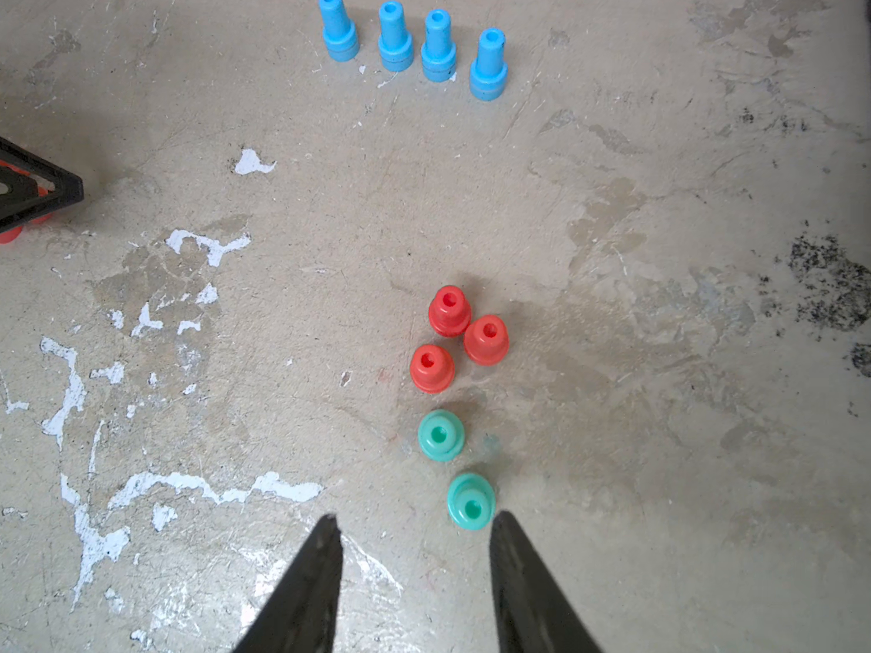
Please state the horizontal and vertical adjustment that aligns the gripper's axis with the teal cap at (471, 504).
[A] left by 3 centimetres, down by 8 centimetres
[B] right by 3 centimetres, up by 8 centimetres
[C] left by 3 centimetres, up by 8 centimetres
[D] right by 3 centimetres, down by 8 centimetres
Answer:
D
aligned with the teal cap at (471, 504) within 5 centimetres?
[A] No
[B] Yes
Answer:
A
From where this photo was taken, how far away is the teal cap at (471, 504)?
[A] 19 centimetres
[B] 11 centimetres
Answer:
A
